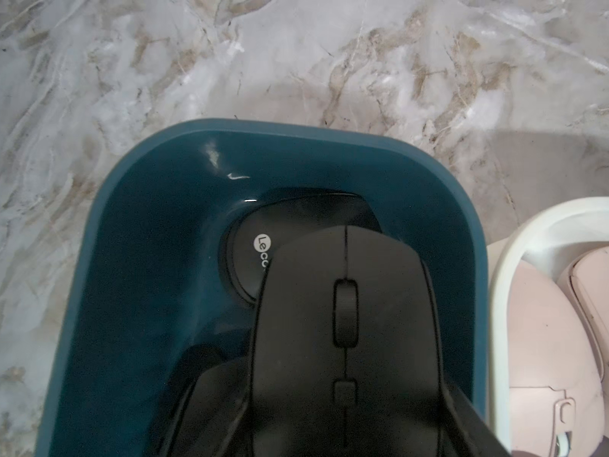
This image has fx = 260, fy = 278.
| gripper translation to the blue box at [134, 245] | Left 96 millimeters, then up 30 millimeters, then forward 44 millimeters |
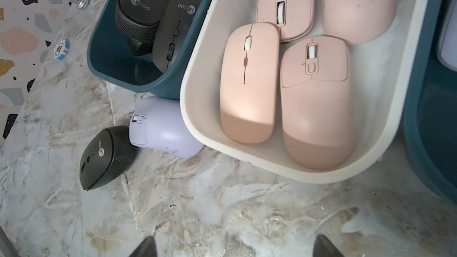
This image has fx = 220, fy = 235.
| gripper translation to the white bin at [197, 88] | Left 37 millimeters, then up 21 millimeters, then forward 135 millimeters |
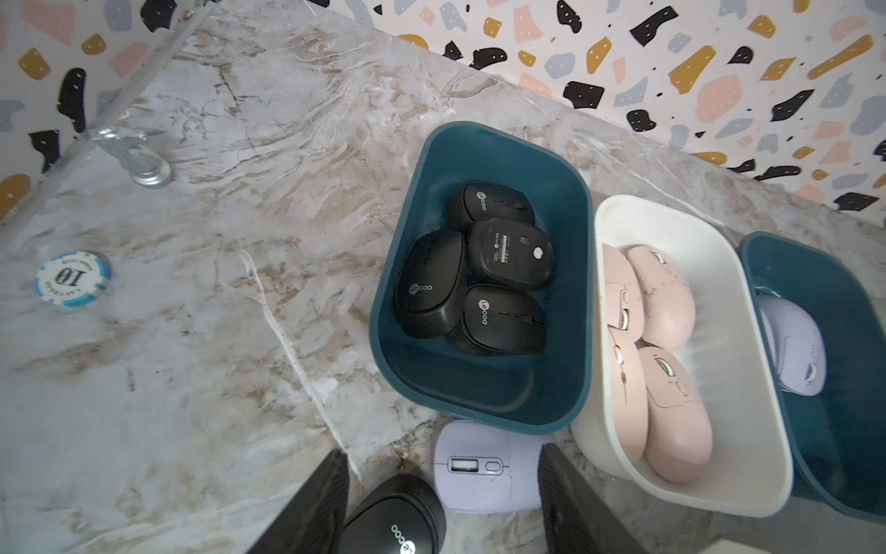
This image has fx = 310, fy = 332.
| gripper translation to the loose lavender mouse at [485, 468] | Right 33 millimeters, then down 116 millimeters, then forward 79 millimeters |
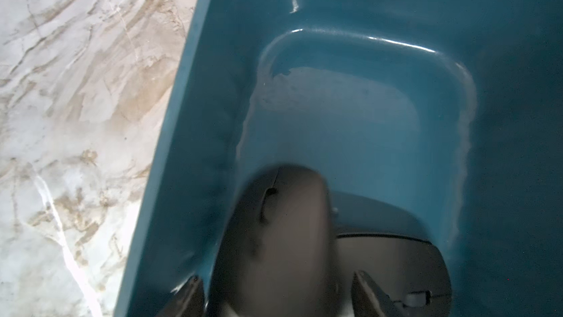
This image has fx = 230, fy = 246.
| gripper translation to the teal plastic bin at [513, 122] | Right 117 millimeters, then up 53 millimeters, then forward 43 millimeters |
